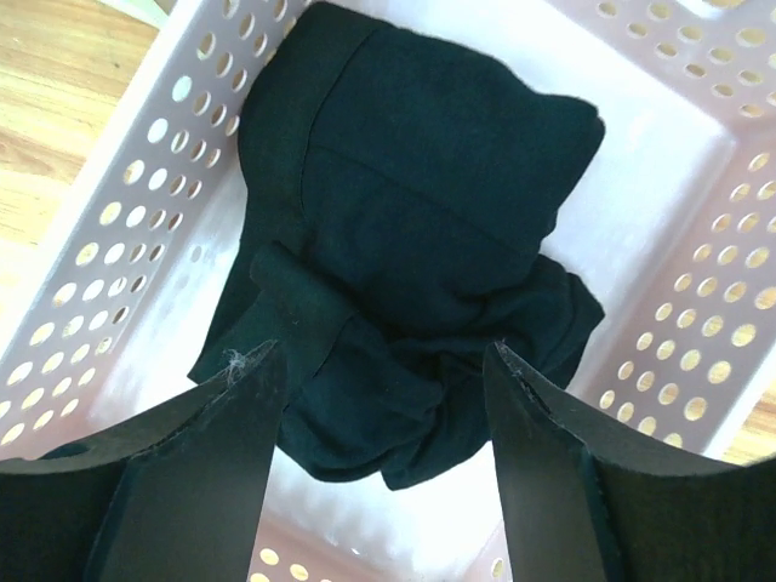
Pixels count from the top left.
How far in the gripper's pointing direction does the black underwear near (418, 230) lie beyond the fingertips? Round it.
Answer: Around 4 cm forward.
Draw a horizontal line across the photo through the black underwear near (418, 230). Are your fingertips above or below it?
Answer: The fingertips appear below the black underwear near (418, 230) in the photo.
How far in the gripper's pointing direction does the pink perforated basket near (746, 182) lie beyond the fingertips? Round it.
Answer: Around 9 cm forward.
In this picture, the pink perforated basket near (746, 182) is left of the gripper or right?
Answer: Pretty sure it's right.
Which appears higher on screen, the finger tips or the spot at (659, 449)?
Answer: The finger tips are higher in the image.
